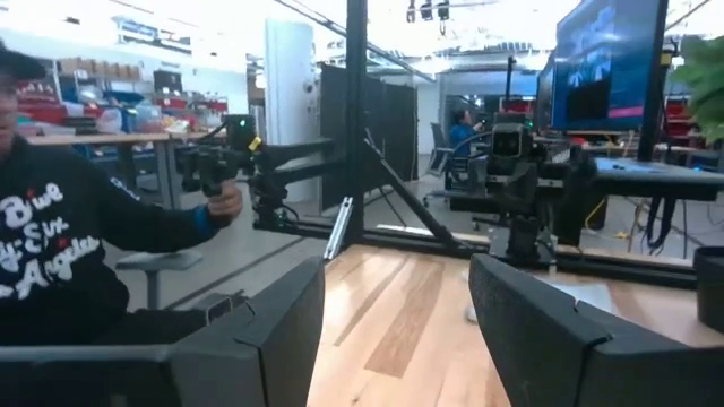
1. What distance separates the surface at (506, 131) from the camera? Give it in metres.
Around 0.58 m
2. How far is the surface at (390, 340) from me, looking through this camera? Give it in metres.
Around 0.47 m
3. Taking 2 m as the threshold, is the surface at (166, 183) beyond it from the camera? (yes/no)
Yes
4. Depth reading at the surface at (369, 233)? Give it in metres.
Around 0.87 m
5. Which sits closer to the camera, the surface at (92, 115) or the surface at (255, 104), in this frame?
The surface at (92, 115)
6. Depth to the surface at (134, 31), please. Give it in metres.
Around 4.09 m
